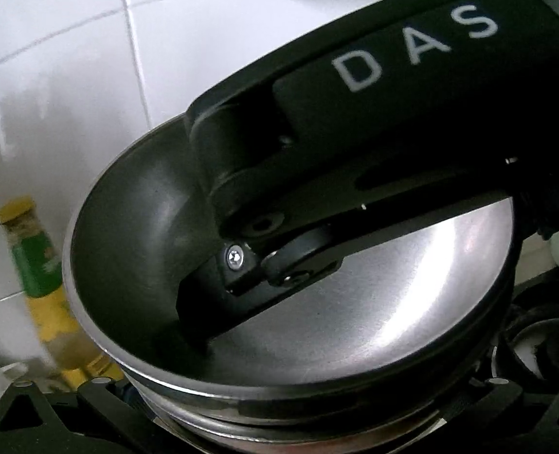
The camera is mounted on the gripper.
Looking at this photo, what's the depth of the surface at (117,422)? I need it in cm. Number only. 6.8
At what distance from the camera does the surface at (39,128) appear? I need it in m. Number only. 0.274
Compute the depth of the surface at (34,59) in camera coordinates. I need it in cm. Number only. 25.8
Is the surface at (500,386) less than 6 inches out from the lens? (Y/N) Y.
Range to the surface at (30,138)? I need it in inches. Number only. 10.7
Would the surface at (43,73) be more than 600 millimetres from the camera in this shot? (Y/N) N.
